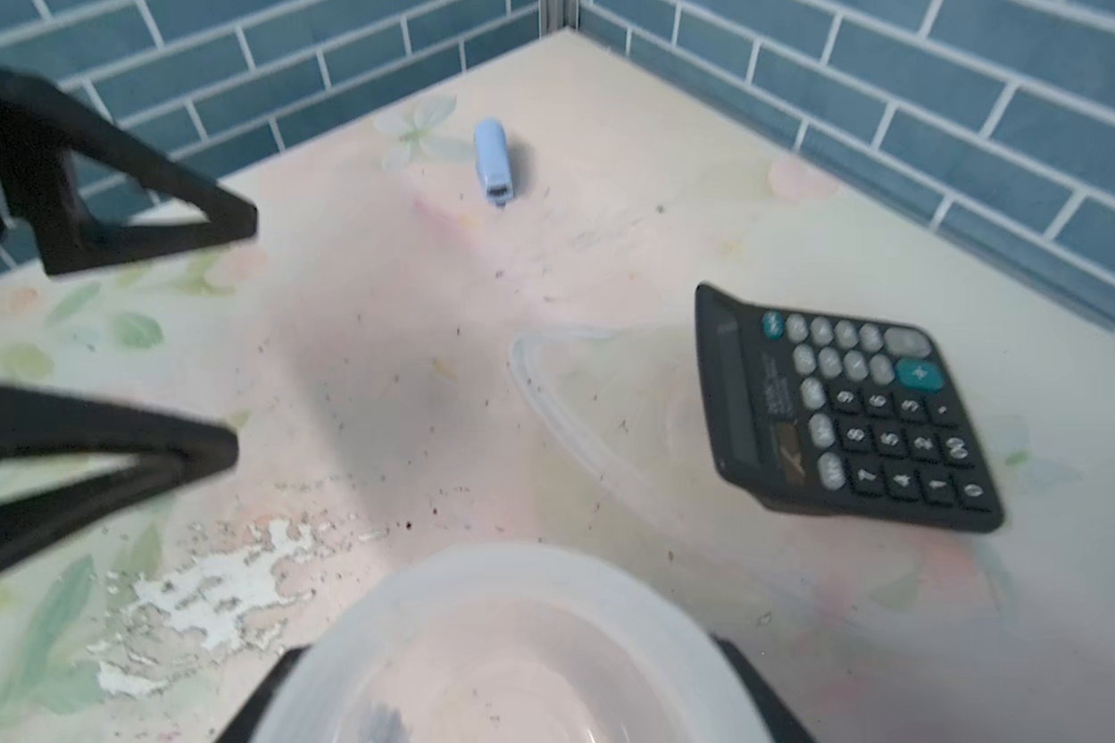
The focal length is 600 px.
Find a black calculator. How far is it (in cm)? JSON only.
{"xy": [839, 428], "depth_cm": 30.9}
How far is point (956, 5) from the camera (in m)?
0.386
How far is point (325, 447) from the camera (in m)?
0.347
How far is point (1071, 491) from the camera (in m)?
0.306
